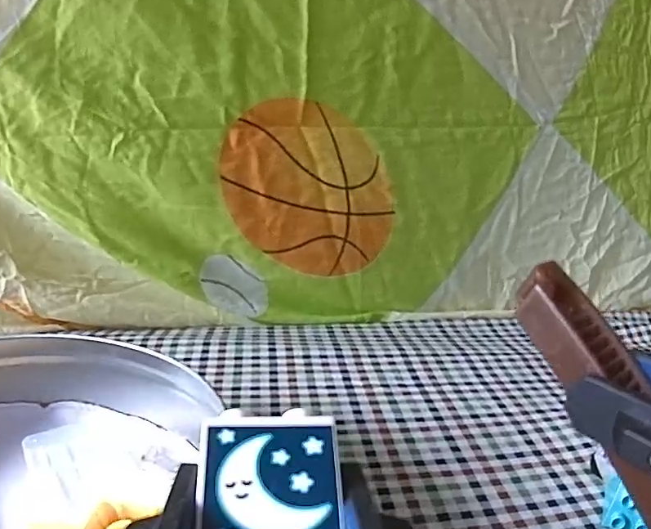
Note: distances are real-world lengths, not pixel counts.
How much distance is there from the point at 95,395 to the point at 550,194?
45.5 cm

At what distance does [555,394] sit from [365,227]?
0.217 meters

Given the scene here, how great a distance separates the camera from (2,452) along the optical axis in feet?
0.759

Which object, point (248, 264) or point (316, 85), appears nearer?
point (316, 85)

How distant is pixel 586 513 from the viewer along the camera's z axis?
0.226m

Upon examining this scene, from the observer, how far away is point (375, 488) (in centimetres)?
25.0

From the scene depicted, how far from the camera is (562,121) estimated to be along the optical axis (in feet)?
1.511

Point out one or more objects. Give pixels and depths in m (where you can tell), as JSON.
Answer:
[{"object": "checkered tablecloth", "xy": [445, 447], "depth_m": 0.291}, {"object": "small turquoise brick", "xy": [626, 513]}, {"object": "clear toy block", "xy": [268, 507]}, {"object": "brown comb", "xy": [567, 332], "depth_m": 0.143}]

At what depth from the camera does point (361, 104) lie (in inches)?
16.23

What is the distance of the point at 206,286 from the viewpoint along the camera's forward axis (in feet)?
1.469

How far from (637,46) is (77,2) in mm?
567

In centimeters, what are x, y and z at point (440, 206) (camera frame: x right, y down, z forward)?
(10.8, -5.6, 46.0)

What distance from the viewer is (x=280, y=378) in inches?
14.53

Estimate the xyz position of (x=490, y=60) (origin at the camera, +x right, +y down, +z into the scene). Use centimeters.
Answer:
(15.7, -19.7, 42.8)

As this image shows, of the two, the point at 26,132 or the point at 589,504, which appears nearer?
the point at 589,504

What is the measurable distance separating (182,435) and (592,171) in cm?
47.9

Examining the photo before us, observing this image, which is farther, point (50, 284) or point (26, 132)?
point (50, 284)

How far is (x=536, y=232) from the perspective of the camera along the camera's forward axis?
0.493 meters
